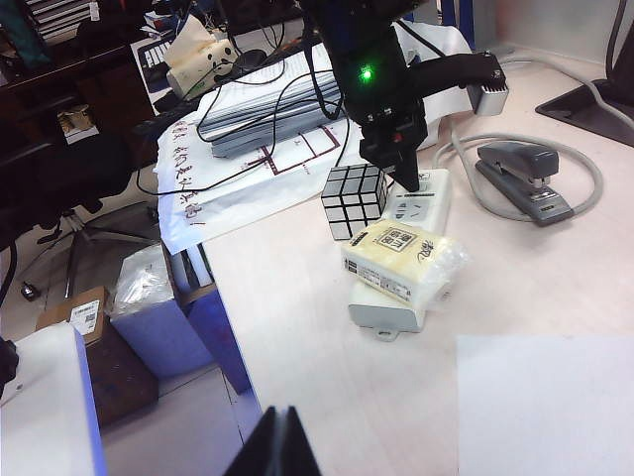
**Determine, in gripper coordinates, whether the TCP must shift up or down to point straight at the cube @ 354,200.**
down

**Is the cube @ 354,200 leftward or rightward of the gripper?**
right

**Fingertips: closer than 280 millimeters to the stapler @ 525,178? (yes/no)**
No.

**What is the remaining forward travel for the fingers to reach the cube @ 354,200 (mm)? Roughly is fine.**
335

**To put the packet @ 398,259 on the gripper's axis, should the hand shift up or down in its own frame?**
down

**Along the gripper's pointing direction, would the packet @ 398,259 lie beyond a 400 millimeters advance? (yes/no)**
No.

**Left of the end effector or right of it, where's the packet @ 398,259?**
right

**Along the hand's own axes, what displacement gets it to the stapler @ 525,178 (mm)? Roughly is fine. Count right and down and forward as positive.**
(193, 94, 335)

